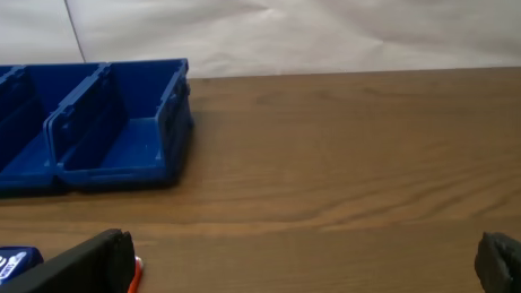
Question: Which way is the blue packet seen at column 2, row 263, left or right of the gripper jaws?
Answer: The blue packet seen at column 2, row 263? left.

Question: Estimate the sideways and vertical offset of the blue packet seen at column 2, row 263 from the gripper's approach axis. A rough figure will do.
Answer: Go 22 cm left and 14 cm down.

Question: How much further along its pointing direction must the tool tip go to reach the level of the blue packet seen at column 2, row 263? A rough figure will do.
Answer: That'd be 10 cm.

